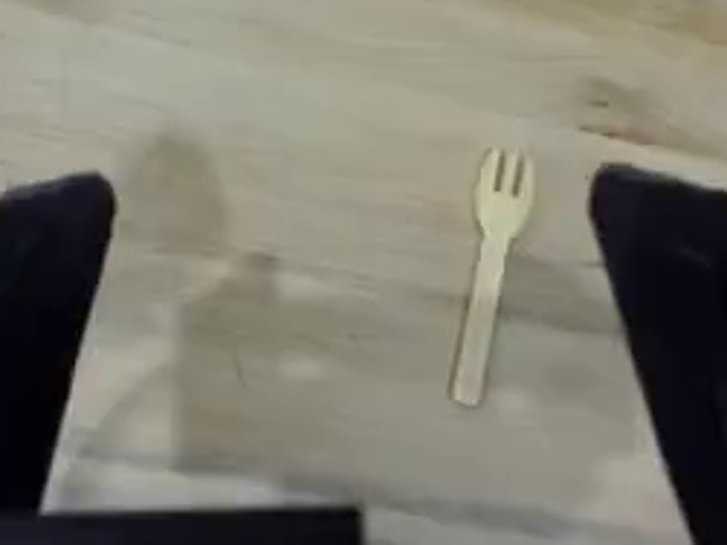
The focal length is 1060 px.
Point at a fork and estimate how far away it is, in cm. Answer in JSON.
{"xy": [508, 175], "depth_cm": 47.8}
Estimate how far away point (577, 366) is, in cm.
46.9
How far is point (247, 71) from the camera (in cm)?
47.6
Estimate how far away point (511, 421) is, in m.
0.460
